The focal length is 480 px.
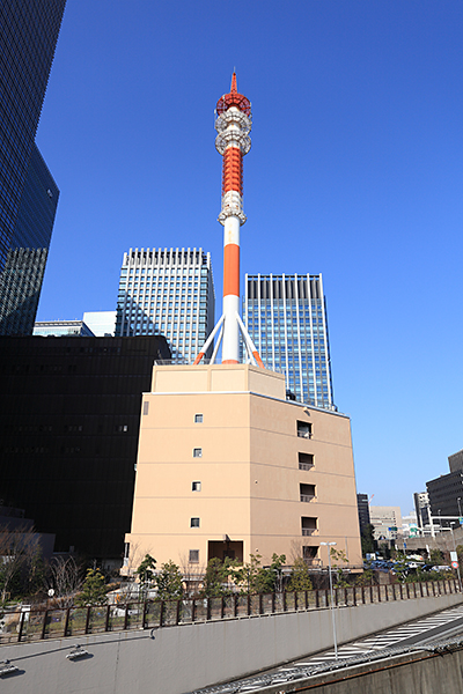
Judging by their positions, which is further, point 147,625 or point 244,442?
point 244,442

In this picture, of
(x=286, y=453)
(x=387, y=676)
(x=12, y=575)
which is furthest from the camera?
(x=286, y=453)

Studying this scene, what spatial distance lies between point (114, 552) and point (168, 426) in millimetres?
32745

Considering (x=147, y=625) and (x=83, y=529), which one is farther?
(x=83, y=529)

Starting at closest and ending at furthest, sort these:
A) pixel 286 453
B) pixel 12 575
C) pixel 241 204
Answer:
pixel 12 575
pixel 286 453
pixel 241 204

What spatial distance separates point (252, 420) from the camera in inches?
2016

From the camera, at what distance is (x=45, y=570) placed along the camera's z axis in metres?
53.6

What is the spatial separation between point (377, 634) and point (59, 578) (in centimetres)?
3402

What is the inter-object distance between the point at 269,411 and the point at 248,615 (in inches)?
962

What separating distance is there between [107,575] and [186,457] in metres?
27.3

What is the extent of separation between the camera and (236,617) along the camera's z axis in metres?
30.9

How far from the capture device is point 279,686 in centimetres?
2367

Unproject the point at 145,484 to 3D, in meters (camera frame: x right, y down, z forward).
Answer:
(-8.94, 14.21, 49.31)

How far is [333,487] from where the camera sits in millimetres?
55875

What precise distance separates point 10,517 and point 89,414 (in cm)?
2128

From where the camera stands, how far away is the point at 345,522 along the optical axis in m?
55.4

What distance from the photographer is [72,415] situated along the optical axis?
79938 mm

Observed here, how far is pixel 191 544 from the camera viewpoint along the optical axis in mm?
46594

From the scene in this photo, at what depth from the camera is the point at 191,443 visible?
166 feet

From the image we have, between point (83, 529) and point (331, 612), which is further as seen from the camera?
point (83, 529)

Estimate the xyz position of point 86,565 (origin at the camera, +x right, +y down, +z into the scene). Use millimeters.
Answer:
(-20985, 31519, 68750)

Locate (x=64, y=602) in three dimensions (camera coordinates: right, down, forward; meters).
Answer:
(-12.20, 18.62, 34.72)

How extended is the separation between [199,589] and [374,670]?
17.9 m
